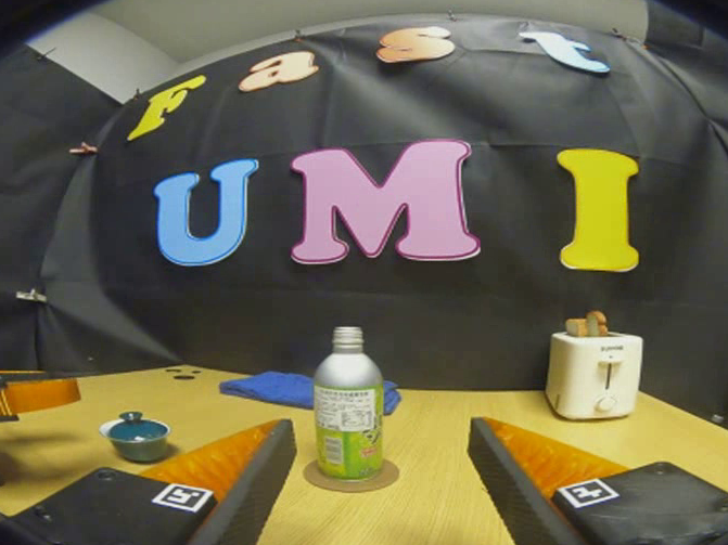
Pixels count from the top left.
Query: The surface at [156, 351] is how far from the surface at [390, 124]? Answer in a sentence.
Result: The Euclidean distance from the surface at [390, 124] to the surface at [156, 351] measures 897 mm.
Query: How far is the surface at [169, 437] from where the picture was taken? Answer in a sentence.
Result: The depth of the surface at [169, 437] is 312 mm.
Query: Give me the depth of the surface at [438, 86]. Answer in a sentence.
Result: In this image, the depth of the surface at [438, 86] is roughly 599 mm.
Query: Guess how far the surface at [492, 94] is from the lens. Answer in a sentence.
Result: The surface at [492, 94] is at a depth of 567 mm.
Query: The surface at [156, 351]: less than 500 mm from camera? Answer yes or no.
Result: no
Query: Which of the surface at [563, 305] and the surface at [201, 485] is at the greater distance from the camera? Answer in a sentence.
Result: In this photo, of the surface at [563, 305] and the surface at [201, 485], the more distant one is the surface at [563, 305].
Query: Camera-to-surface at [390, 124] range? Answer in a sentence.
Result: The range from the camera to the surface at [390, 124] is 626 mm.
Query: How far from the surface at [492, 94] is the surface at [201, 485]? Answer in a sentence.
Result: Measured point to point, the surface at [201, 485] and the surface at [492, 94] are 798 mm apart.
